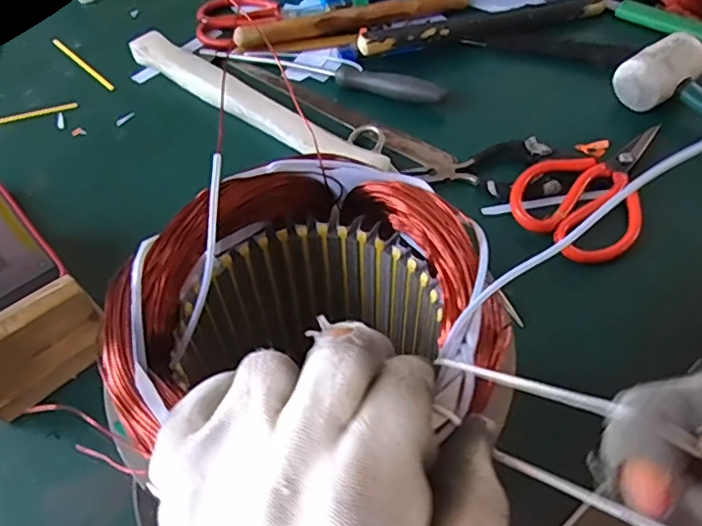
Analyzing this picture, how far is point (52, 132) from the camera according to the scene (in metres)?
0.53

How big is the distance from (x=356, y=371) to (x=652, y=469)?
7.8 centimetres

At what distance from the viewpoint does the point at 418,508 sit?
0.15 metres

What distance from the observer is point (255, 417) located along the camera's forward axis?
16.0 cm

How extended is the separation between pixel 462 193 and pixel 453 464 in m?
0.32

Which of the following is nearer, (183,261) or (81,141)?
(183,261)

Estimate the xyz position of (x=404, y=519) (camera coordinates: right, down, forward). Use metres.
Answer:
(0.013, 0.062, 0.143)

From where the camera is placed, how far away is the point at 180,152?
50.1 centimetres

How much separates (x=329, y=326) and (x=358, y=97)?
408 millimetres

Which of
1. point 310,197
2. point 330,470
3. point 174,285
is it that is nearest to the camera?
point 330,470

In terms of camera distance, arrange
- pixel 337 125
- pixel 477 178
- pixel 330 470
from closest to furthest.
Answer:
1. pixel 330 470
2. pixel 477 178
3. pixel 337 125

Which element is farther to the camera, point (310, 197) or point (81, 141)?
point (81, 141)

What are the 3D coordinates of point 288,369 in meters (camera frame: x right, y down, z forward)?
(-0.018, 0.031, 0.172)

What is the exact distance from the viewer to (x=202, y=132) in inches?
20.00

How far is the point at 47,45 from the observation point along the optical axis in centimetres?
59.6

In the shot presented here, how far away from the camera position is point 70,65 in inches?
22.86

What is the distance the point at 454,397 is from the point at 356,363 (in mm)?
39

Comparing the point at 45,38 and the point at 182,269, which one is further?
the point at 45,38

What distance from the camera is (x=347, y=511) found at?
0.449 ft

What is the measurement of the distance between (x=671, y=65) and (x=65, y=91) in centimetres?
54.3

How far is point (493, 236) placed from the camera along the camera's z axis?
44.8 cm

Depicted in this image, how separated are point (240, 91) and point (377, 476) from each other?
17.51 inches

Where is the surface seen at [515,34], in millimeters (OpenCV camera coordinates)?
(163, -226, 573)
